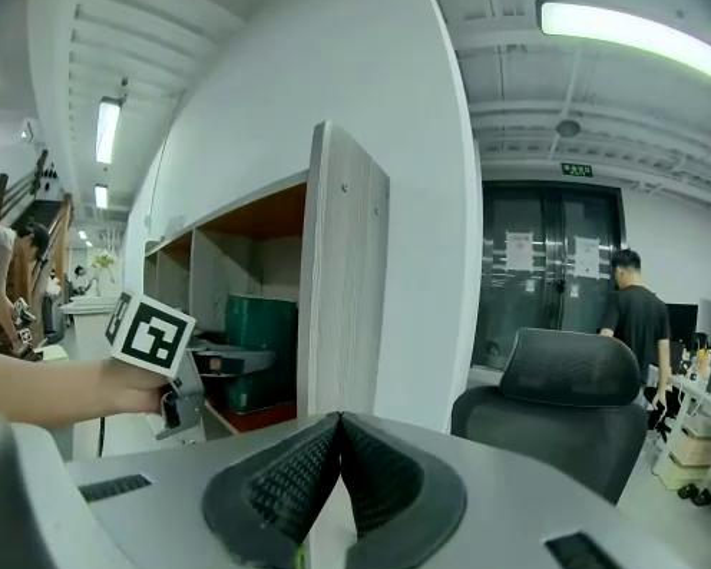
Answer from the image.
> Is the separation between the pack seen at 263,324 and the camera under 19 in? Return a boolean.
True
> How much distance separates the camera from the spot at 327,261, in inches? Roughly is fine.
7 in.
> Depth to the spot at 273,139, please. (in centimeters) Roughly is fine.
43 cm.
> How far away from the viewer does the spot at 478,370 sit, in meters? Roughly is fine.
2.43 m.
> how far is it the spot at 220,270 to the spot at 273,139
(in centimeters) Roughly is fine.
33 cm.
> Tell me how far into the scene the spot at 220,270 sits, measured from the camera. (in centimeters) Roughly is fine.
33 cm.
